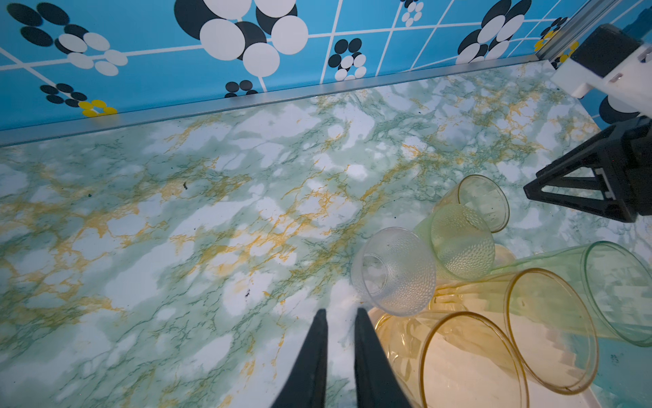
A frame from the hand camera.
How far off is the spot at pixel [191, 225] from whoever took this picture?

28.9cm

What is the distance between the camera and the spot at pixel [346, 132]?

38.5cm

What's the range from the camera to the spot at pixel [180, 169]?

31.0cm

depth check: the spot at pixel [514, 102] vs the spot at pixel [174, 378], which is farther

The spot at pixel [514, 102]

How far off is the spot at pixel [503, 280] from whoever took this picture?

20.4cm

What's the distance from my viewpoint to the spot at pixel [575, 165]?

21.7cm

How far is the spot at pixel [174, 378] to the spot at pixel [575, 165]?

44.7cm

